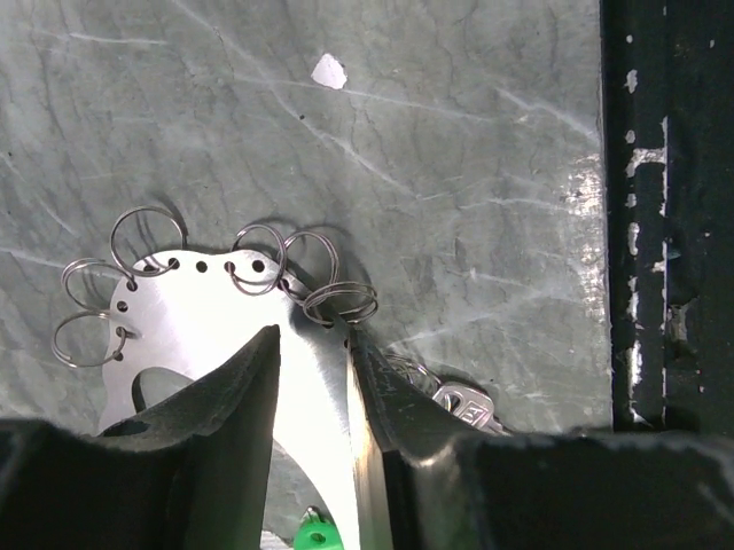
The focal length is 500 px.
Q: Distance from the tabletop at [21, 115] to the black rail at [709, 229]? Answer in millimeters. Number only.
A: 212
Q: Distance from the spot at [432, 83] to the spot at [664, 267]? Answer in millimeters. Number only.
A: 85
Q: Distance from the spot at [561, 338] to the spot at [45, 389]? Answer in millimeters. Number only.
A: 188
